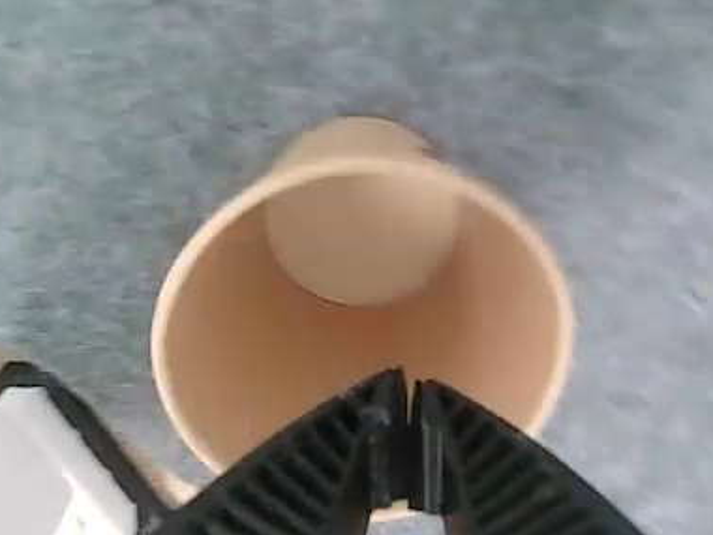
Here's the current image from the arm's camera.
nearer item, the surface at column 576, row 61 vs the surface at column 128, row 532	surface at column 576, row 61
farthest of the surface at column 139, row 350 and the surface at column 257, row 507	surface at column 139, row 350
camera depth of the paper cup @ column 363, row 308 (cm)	24.1
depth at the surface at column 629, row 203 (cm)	23.3
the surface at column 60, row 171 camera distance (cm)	23.3
